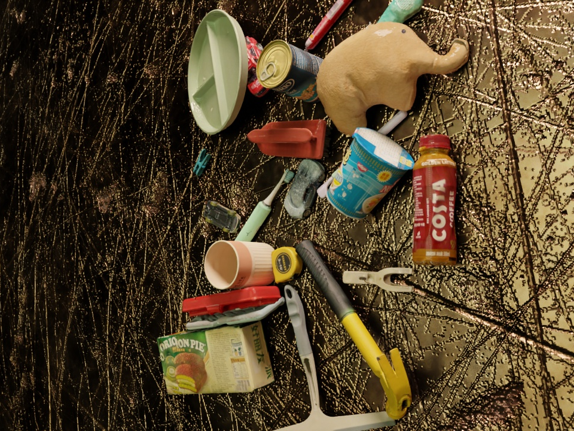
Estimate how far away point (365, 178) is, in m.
0.758
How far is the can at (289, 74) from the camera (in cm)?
89.1
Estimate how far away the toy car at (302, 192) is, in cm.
91.9
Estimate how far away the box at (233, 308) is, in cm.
98.0
